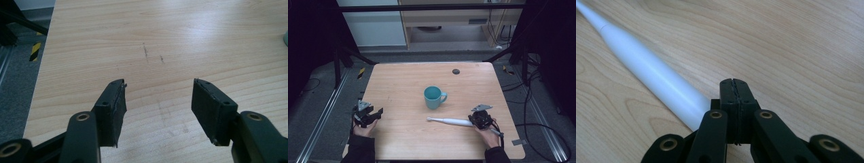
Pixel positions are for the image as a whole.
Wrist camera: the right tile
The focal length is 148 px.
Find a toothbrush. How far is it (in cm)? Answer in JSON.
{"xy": [650, 73], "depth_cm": 12.5}
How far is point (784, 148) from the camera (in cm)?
5.0
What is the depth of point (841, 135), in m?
0.121
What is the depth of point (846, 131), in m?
0.122
